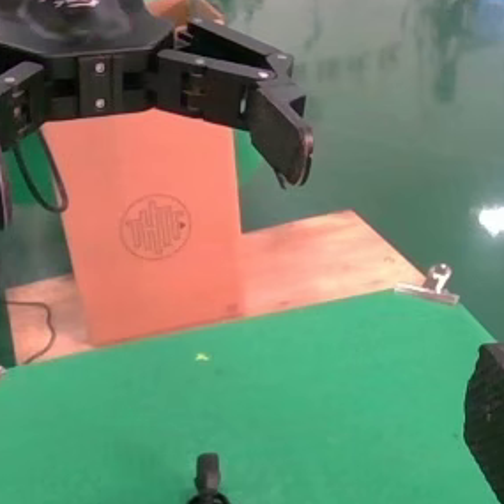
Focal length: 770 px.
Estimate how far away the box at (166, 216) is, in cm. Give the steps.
Actual span ≈ 35.8 cm
Edges: (67, 236), (237, 202)
Apparent span = √((237 - 67)² + (236 - 202)²) = 173 px
Depth = focal length · actual span / apparent span = 770 · 35.8 / 173 = 159.3 cm
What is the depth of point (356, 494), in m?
0.674
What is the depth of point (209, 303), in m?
1.730
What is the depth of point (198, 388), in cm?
80.4
